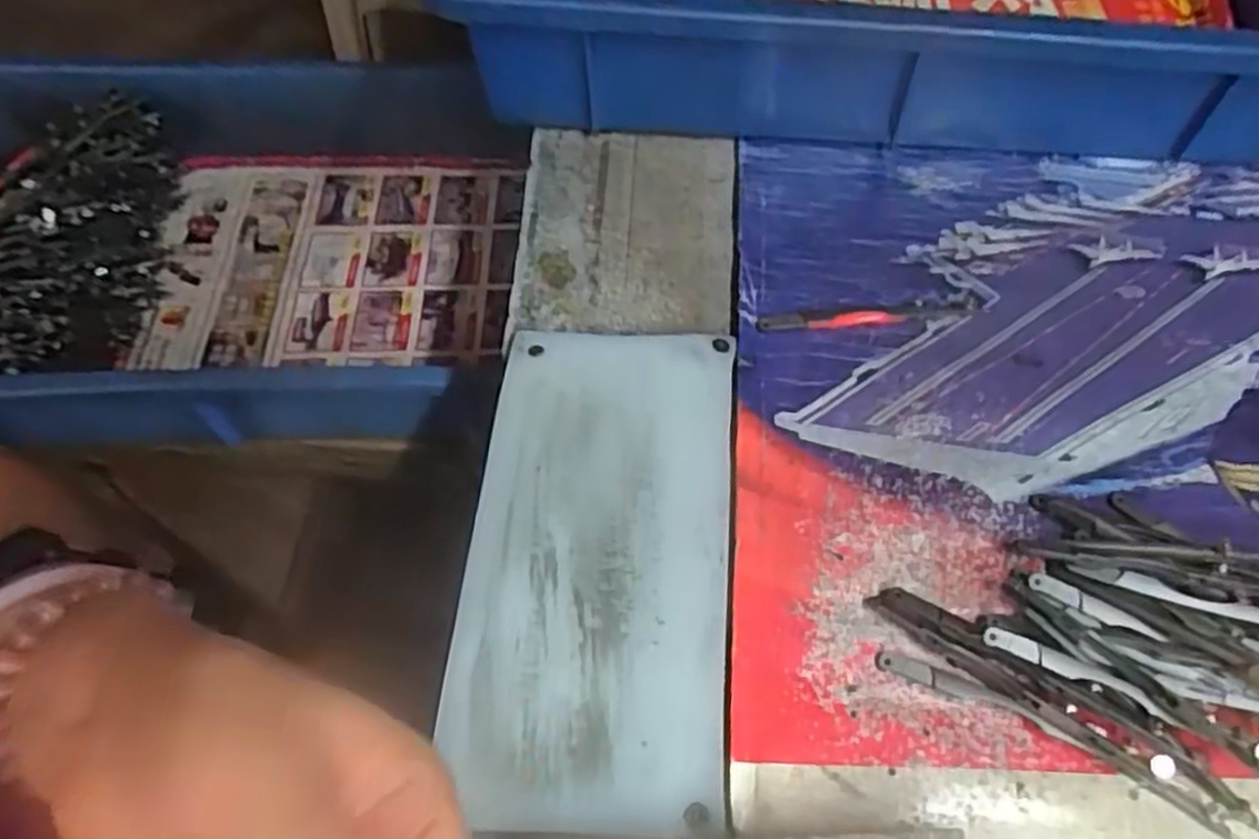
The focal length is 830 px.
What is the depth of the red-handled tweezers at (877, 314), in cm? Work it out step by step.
Opposite edges: (755, 324), (972, 311)
True size parallel to the image plane ≈ 9.7 cm
Size in pixels = sqrt((972 - 755)^2 + (324 - 311)^2) = 217 px
Depth = focal length * true size / size in pixels = 830 * 9.7 / 217 = 37.1 cm
